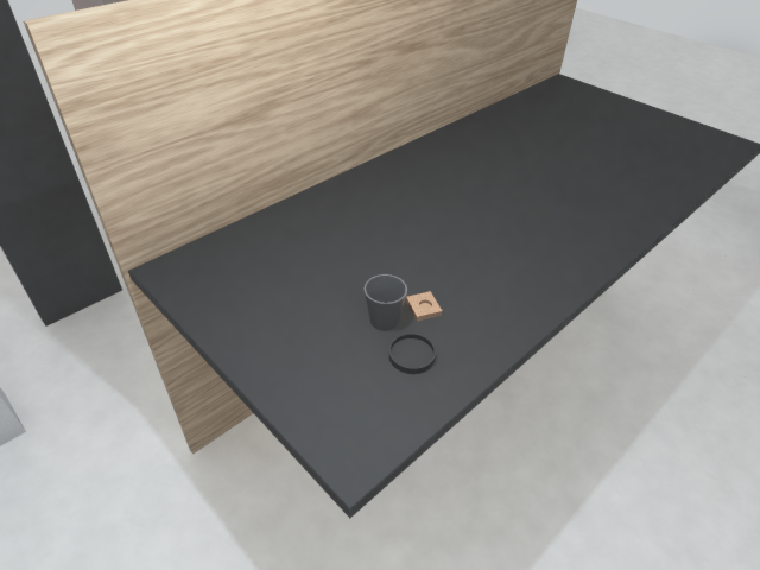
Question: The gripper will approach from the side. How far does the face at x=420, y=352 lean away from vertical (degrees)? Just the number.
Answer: 90

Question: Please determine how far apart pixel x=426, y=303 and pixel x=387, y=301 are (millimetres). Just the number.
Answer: 85

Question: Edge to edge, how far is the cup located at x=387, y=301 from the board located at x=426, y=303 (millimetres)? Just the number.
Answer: 29

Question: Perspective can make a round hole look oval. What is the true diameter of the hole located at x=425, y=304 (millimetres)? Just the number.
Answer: 27

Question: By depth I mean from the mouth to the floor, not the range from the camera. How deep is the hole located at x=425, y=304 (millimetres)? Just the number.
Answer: 9

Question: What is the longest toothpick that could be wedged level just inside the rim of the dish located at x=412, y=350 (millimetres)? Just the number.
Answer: 80

